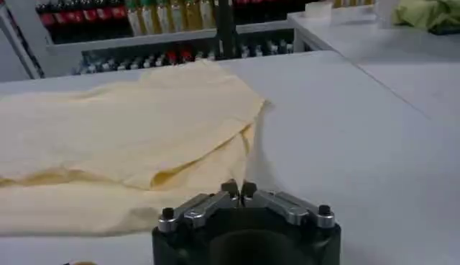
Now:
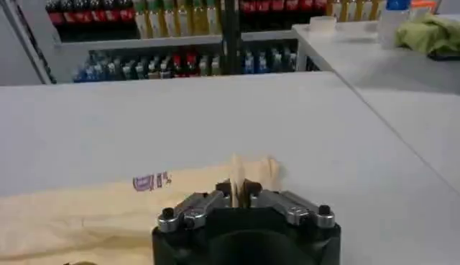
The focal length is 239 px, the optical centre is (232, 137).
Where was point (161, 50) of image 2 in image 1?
[155, 49]
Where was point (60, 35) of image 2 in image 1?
[52, 37]
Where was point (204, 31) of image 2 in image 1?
[198, 26]
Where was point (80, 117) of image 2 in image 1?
[73, 106]
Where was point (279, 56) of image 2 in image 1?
[275, 47]
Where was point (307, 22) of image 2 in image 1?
[303, 10]
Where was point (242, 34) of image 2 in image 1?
[237, 26]
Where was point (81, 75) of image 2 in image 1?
hidden
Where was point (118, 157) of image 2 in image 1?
[114, 140]
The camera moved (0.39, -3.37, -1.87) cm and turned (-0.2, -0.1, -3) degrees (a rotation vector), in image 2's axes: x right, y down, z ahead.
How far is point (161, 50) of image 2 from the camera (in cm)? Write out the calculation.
Same point in image 1: (155, 49)
Lens distortion: small
Corrected for the turn = (155, 49) rotated by (0.2, 0.1, 3) degrees = (160, 44)
Shift in y = 44 - 50 = -6 px, too small to triangulate
Depth by eye: about 144.3 cm
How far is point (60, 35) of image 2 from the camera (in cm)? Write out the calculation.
Same point in image 1: (52, 37)
Lens distortion: small
Corrected for the turn = (52, 37) rotated by (0.2, 0.1, 3) degrees = (58, 27)
Shift in y = 27 - 35 = -8 px, too small to triangulate
Depth by eye: about 123.0 cm
